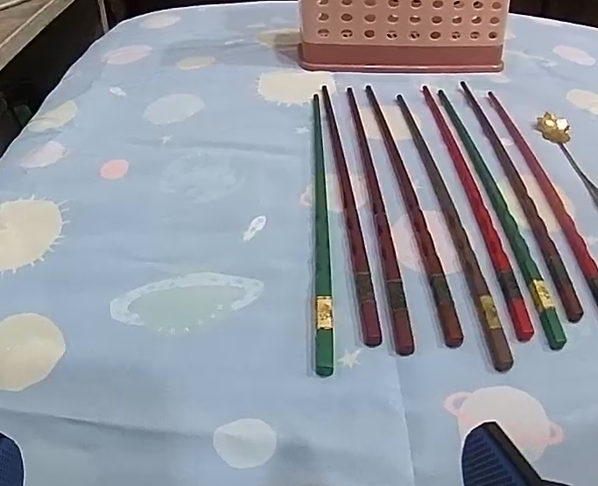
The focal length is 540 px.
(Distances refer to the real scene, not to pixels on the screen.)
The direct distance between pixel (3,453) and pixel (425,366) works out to 17.8 centimeters.
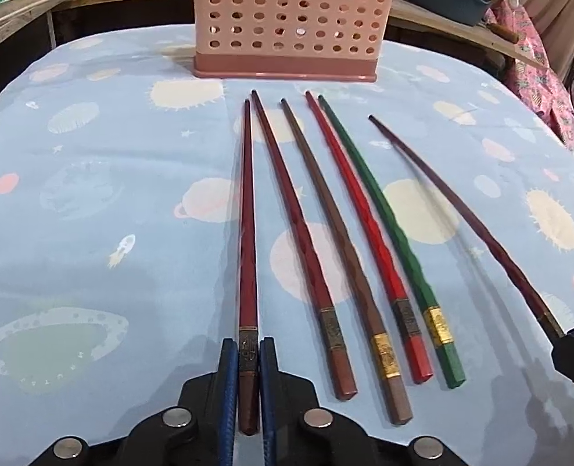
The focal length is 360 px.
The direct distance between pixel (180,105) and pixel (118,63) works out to 13.2 centimeters.
